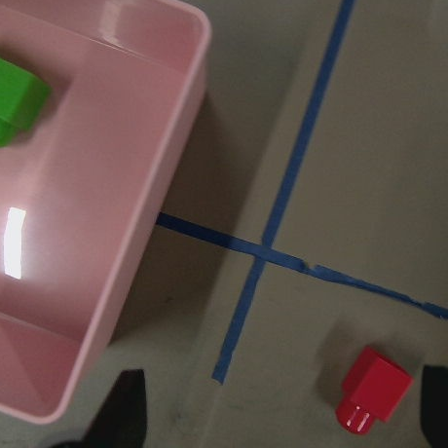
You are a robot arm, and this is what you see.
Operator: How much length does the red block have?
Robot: approximately 6 cm
